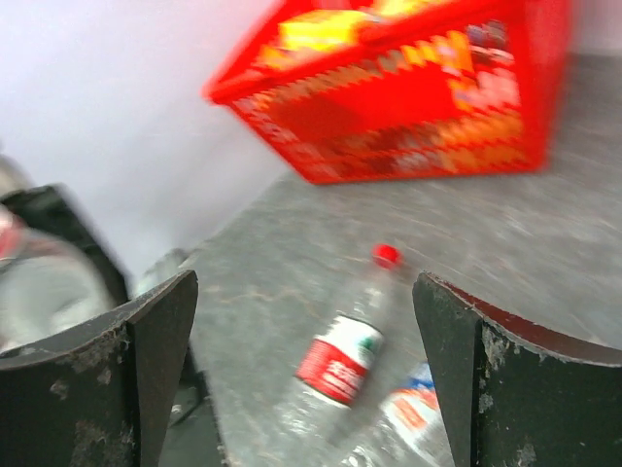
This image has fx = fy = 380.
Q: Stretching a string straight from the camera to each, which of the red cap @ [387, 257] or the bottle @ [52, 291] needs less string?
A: the bottle
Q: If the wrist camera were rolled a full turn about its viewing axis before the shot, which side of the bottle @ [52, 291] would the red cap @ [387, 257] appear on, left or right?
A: right
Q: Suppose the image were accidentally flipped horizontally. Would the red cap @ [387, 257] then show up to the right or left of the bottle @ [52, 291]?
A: left
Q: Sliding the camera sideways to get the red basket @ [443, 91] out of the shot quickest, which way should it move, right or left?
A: left
